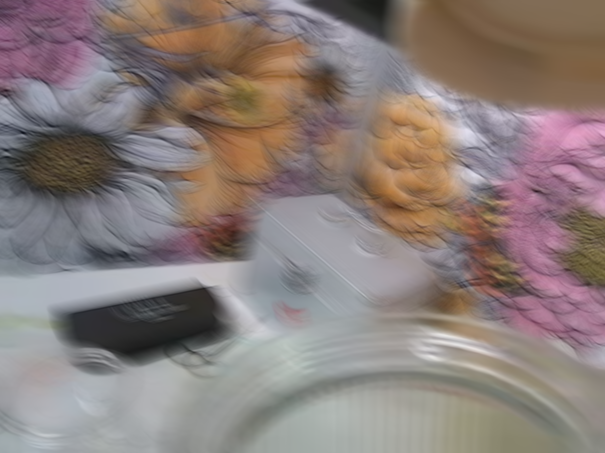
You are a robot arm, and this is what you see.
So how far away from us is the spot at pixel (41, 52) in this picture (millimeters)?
589
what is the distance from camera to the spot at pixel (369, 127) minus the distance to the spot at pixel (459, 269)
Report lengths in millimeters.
169
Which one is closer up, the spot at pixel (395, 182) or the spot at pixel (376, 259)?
spot at pixel (376, 259)
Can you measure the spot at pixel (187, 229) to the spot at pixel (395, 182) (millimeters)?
361
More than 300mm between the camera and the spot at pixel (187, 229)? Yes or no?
yes
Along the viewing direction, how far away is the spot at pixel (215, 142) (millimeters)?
718
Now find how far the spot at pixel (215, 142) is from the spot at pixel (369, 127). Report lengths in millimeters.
274
